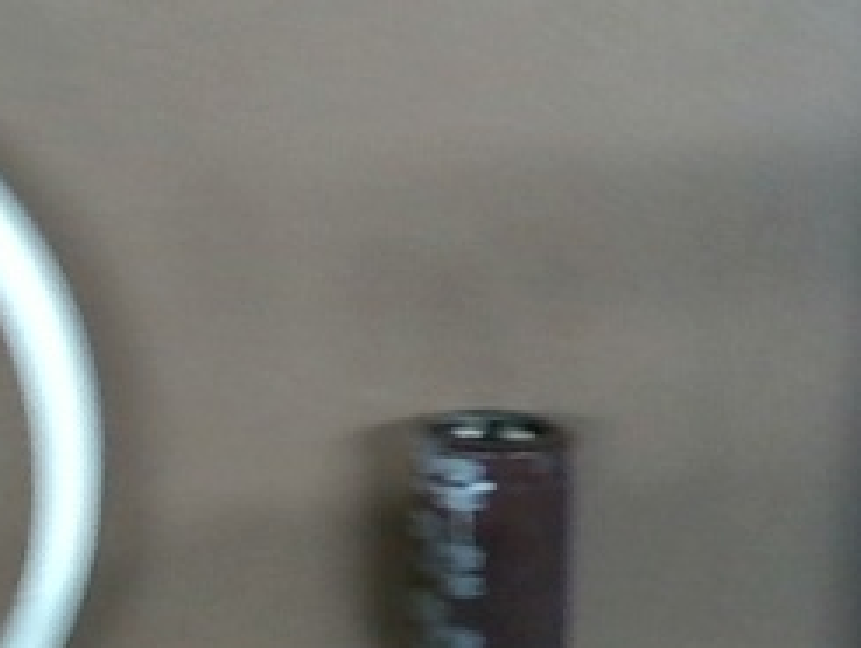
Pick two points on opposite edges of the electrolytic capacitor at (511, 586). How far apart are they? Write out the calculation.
Actual size: about 2.9 cm
Opposite edges: (414, 586), (568, 586)
Size in the image = 568 - 414 = 154 px
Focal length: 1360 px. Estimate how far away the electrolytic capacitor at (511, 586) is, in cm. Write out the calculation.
Depth = focal length * actual size / size in the image = 1360 * 2.9 / 154 = 25.6 cm
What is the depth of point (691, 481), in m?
0.282
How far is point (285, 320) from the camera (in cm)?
26.6
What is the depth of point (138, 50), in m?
0.257
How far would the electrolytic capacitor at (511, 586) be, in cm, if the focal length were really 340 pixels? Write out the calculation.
Depth = focal length * actual size / size in the image = 340 * 2.9 / 154 = 6.4 cm
